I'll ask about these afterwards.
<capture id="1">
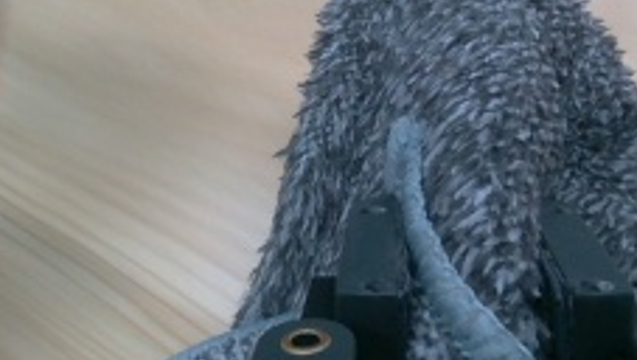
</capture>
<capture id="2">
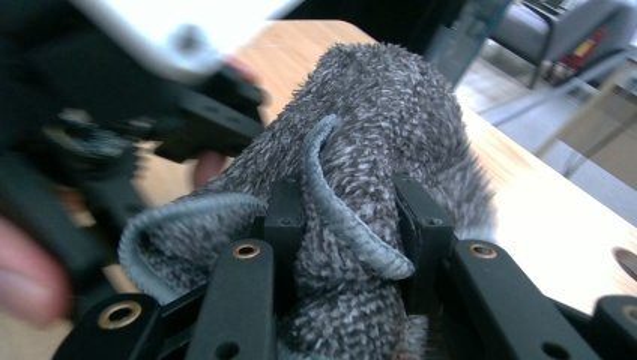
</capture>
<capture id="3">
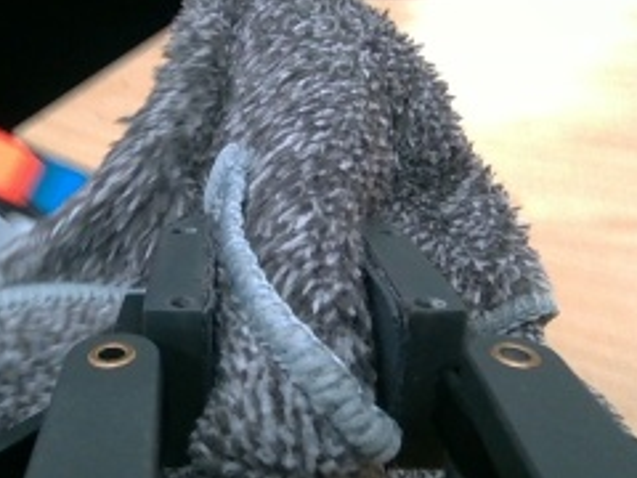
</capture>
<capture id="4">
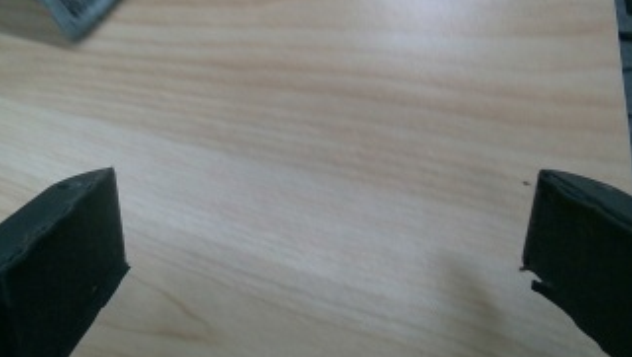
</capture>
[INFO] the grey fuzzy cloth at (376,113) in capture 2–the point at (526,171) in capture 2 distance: 402 mm
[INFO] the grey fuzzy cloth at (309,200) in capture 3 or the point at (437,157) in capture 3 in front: The grey fuzzy cloth at (309,200) in capture 3
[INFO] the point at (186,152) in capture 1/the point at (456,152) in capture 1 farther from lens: The point at (186,152) in capture 1
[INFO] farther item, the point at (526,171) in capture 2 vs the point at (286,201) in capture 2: The point at (526,171) in capture 2
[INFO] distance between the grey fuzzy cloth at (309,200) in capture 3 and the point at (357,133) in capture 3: 16 mm
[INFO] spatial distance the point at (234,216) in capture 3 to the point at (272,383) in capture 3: 28 mm
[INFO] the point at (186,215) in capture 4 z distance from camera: 118 mm
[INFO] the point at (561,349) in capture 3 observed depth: 223 mm
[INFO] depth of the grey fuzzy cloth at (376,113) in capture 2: 97 mm
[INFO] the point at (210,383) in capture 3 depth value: 72 mm
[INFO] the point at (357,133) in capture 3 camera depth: 95 mm
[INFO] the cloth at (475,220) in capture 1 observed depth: 83 mm
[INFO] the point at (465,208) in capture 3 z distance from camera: 116 mm
